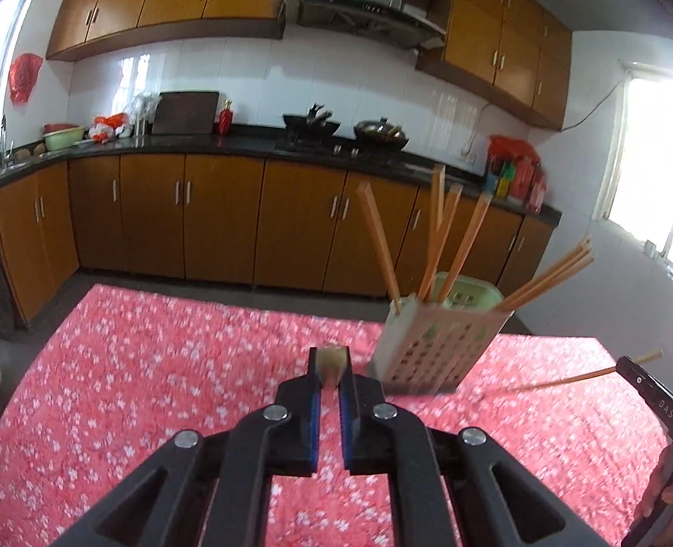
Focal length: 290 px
Looking through the camera, the spot at pixel <372, 118> is about 5.4 feet away.
The camera sees the spot at pixel <129, 232> at a depth of 4.0 feet.
Measured from the camera, the spot at pixel <177, 320> is 1.1 feet away.
From the spot at pixel <333, 163> to the spot at pixel <372, 118> it is 2.3 feet.
From the viewpoint of this photo, the spot at pixel <331, 282> is 5.1 feet away.
The camera's distance to the spot at pixel <342, 183> comes out to 4.2 feet.
